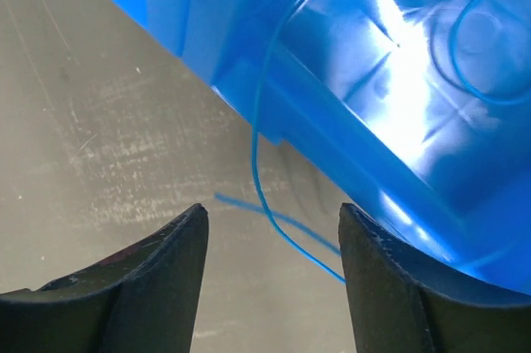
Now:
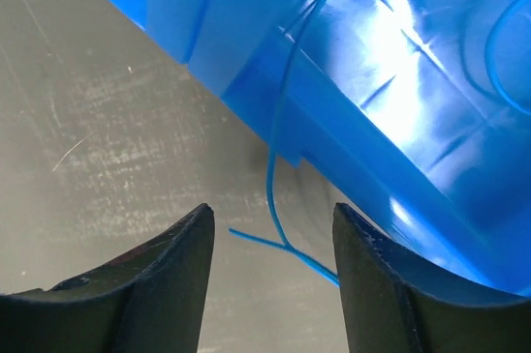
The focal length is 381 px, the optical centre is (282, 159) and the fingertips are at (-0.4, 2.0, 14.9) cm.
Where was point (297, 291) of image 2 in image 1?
[291, 275]
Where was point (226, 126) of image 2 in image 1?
[223, 119]
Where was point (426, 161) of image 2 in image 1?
[406, 150]
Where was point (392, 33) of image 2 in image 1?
[368, 32]
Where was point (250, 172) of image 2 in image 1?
[245, 162]
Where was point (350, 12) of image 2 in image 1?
[329, 15]
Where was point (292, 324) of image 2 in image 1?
[287, 307]
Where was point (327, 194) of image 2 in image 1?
[314, 180]
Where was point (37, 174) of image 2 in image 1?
[56, 165]
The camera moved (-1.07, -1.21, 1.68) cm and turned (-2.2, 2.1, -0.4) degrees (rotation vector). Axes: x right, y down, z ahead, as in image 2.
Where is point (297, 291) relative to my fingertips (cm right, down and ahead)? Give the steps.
Match in image 1: (291, 275)
Lens distortion: small
Corrected for the turn = (291, 275) rotated by (2.2, -2.1, 0.4) degrees = (276, 259)
Shift in y = 259 - 291 = -32 px
Pixels from centre = 259 - 159 = 100 px
Depth = (focal length * move down - pixels from centre * move ahead) / shift = (381 * (-1.21) - 100 * 1.68) / (-32) = (-461.01 - 168) / (-32) = -629.01 / (-32) = 19.7 cm
Right of the camera = (x - centre x) * depth / focal length = (297 - 282) * 19.7 / 381 = 0.8 cm
Down from the camera = (y - centre y) * depth / focal length = (291 - 159) * 19.7 / 381 = 6.8 cm
Offset = (right, down, depth) - fingertips = (0.8, 6.8, 19.7) - (-0.4, 2.0, 14.9) = (1.2, 4.8, 4.8) cm
Between the fingers? no
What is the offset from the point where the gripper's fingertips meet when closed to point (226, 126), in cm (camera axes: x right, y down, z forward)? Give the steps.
Match in image 1: (223, 119)
Lens distortion: small
Corrected for the turn = (223, 119) rotated by (2.2, -2.1, 0.4) degrees = (209, 103)
Shift in y = 103 - 126 = -23 px
Pixels from centre = 103 - 159 = -56 px
Depth = (focal length * move down - pixels from centre * move ahead) / shift = (381 * (-1.21) - (-56) * 1.68) / (-23) = (-461.01 - (-94.08)) / (-23) = -366.93 / (-23) = 16.0 cm
Right of the camera = (x - centre x) * depth / focal length = (226 - 282) * 16.0 / 381 = -2.4 cm
Down from the camera = (y - centre y) * depth / focal length = (126 - 159) * 16.0 / 381 = -1.4 cm
Offset = (right, down, depth) - fingertips = (-2.4, -1.4, 16.0) - (-0.4, 2.0, 14.9) = (-2.0, -3.4, 1.1) cm
Between the fingers? no
